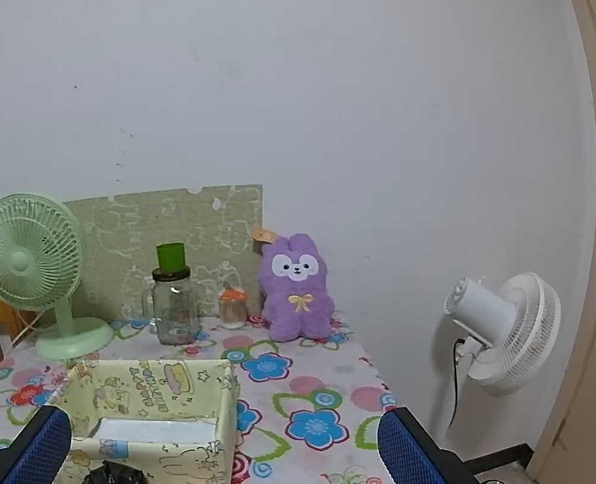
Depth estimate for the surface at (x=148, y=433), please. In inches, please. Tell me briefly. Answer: In camera coordinates, the surface at (x=148, y=433) has a depth of 15.0 inches.
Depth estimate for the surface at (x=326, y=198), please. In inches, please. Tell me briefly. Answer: In camera coordinates, the surface at (x=326, y=198) has a depth of 31.4 inches.
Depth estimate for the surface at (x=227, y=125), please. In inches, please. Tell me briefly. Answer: In camera coordinates, the surface at (x=227, y=125) has a depth of 28.8 inches.
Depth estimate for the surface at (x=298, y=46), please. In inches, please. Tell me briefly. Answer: In camera coordinates, the surface at (x=298, y=46) has a depth of 28.5 inches.
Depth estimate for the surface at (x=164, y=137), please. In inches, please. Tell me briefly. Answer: In camera coordinates, the surface at (x=164, y=137) has a depth of 28.0 inches.
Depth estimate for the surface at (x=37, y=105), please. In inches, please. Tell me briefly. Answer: In camera coordinates, the surface at (x=37, y=105) has a depth of 24.9 inches.
